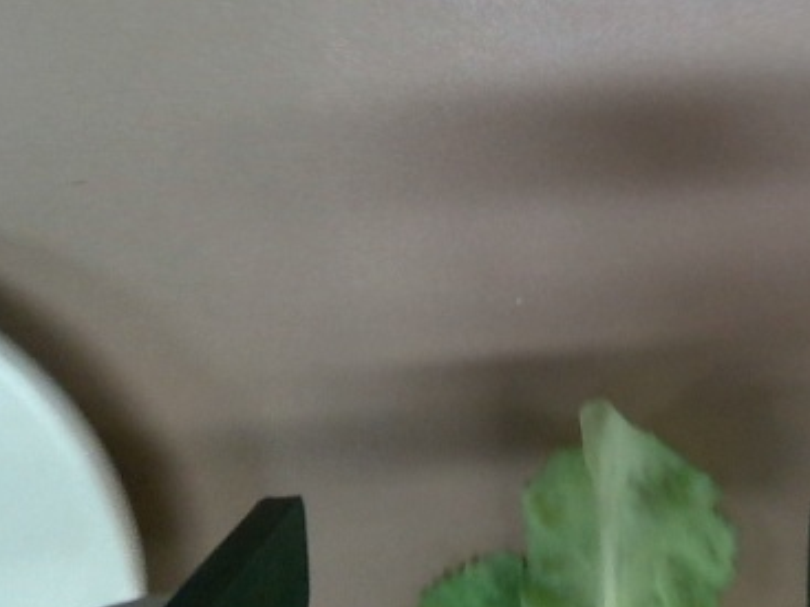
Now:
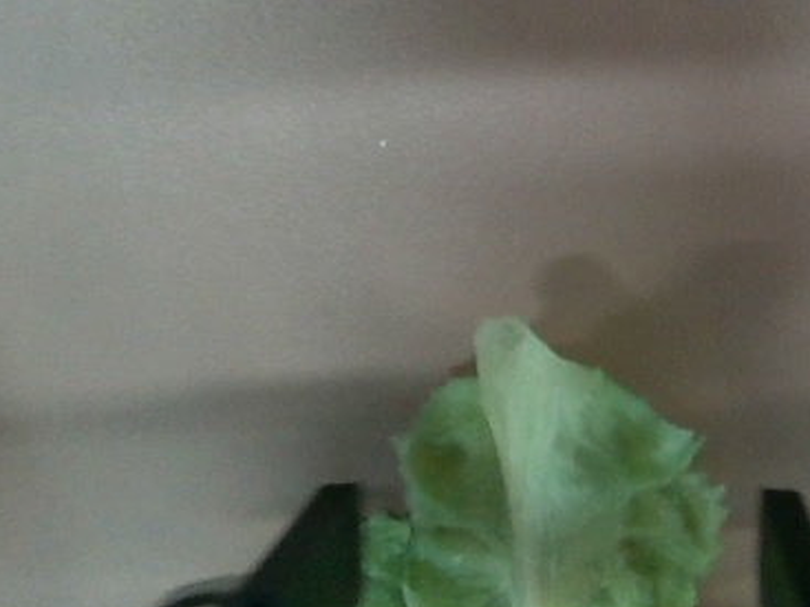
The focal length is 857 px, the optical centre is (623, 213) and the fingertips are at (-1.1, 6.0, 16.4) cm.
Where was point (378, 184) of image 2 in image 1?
[511, 300]
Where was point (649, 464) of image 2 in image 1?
[685, 496]
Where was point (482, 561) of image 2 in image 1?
[575, 578]
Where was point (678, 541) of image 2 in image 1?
[705, 561]
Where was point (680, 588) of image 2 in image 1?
[707, 596]
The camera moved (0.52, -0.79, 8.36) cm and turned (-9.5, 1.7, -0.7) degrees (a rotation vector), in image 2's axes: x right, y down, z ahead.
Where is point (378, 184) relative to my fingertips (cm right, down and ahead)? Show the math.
In image 1: (511, 300)
Lens distortion: small
Corrected for the turn = (511, 300) rotated by (9.5, -1.7, 0.7) degrees = (485, 156)
Shift in x = 485 - 378 = 107 px
Pixels from centre = 485 - 623 = -138 px
Depth = (focal length * move right - pixels from centre * move ahead) / shift = (857 * 0.52 - (-138) * 8.36) / 107 = (445.64 - (-1153.68)) / 107 = 1599.32 / 107 = 14.9 cm
Right of the camera = (x - centre x) * depth / focal length = (378 - 623) * 14.9 / 857 = -4.3 cm
Down from the camera = (y - centre y) * depth / focal length = (184 - 213) * 14.9 / 857 = -0.5 cm
Offset = (right, down, depth) - fingertips = (-4.3, -0.5, 14.9) - (-1.1, 6.0, 16.4) = (-3.2, -6.5, -1.5) cm
Between the fingers? no
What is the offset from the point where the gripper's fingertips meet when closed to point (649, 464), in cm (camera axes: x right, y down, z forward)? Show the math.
In image 1: (685, 496)
Lens distortion: small
Corrected for the turn = (685, 496) rotated by (9.5, -1.7, 0.7) degrees = (655, 345)
Shift in y = 345 - 464 = -119 px
Pixels from centre = 345 - 213 = 132 px
Depth = (focal length * move down - pixels from centre * move ahead) / shift = (857 * (-0.79) - 132 * 8.36) / (-119) = (-677.03 - 1103.52) / (-119) = -1780.55 / (-119) = 15.0 cm
Right of the camera = (x - centre x) * depth / focal length = (649 - 623) * 15.0 / 857 = 0.5 cm
Down from the camera = (y - centre y) * depth / focal length = (464 - 213) * 15.0 / 857 = 4.4 cm
Offset = (right, down, depth) - fingertips = (0.5, 4.4, 15.0) - (-1.1, 6.0, 16.4) = (1.6, -1.6, -1.4) cm
Between the fingers? maybe
